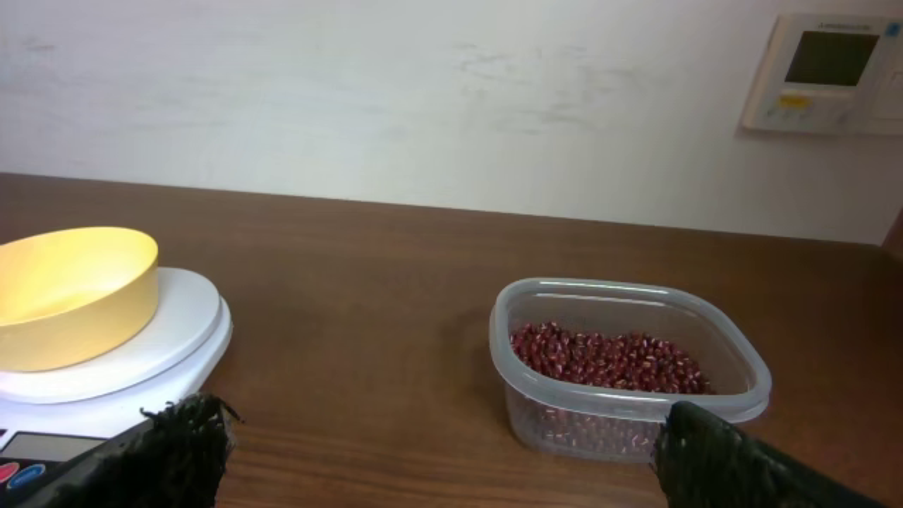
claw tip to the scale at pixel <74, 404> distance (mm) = 292
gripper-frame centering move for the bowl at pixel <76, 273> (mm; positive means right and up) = (-279, -84)
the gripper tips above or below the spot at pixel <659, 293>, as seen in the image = below
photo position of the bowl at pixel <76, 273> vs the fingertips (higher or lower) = higher
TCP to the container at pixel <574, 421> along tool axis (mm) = 130
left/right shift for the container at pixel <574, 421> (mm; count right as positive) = 73
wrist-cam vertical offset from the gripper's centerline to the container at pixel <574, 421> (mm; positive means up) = -128
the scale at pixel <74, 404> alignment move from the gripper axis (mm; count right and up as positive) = (-226, -125)
